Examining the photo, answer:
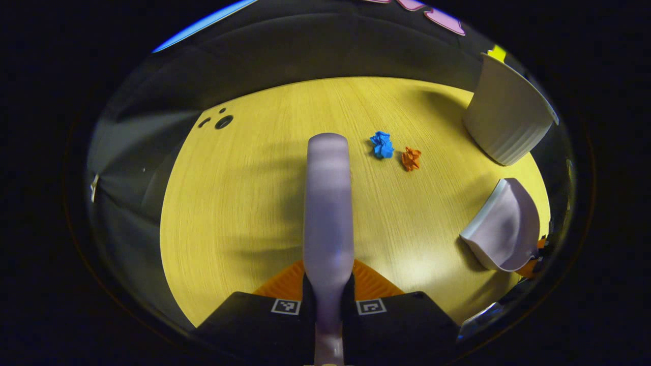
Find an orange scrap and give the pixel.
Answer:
(411, 158)

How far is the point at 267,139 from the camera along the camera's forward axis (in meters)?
0.268

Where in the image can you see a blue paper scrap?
(382, 144)

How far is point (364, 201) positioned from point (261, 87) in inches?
17.48

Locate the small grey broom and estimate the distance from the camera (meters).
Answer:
(327, 203), 0.115 meters

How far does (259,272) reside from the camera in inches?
6.62

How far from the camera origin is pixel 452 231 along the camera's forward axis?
0.169m

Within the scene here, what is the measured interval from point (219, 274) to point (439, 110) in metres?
0.569

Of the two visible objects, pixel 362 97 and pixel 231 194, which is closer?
pixel 231 194

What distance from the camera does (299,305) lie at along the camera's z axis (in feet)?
0.207

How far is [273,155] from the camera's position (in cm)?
24.9

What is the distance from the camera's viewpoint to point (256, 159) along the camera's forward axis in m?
0.249

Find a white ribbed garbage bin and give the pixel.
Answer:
(506,119)

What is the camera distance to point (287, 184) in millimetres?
222

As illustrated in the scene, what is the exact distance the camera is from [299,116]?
0.291 meters

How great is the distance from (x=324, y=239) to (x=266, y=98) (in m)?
0.405

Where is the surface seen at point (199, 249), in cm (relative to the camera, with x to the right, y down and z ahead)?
(-20.0, 11.5, 18.1)

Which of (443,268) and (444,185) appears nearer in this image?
(443,268)

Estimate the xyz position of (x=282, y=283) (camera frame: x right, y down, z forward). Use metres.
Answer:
(-0.030, 0.078, 0.092)

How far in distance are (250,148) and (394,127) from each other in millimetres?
261

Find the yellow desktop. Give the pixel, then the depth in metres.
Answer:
(244, 203), 0.214 metres

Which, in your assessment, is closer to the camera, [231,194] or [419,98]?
[231,194]
